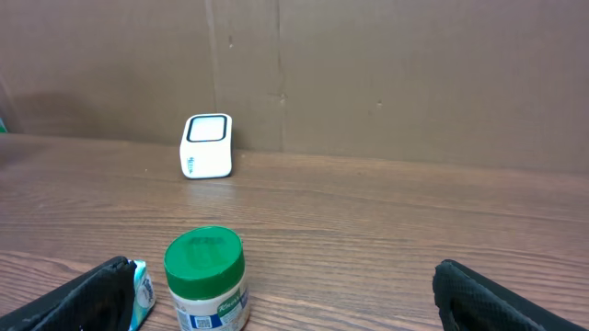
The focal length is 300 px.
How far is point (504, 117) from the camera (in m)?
0.530
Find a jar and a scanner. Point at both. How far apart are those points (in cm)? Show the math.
Jar: pixel (205, 279), depth ≈ 22.7 cm
Scanner: pixel (208, 144), depth ≈ 53.7 cm
Offset in the image plane ≈ 14.9 cm
Depth offset = 53.7 - 22.7 = 31.0 cm
Distance = √(offset in the image plane² + depth offset²) = √(14.9² + 31.0²) = 34.4 cm
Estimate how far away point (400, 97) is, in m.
0.558
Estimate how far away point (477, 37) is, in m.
0.491
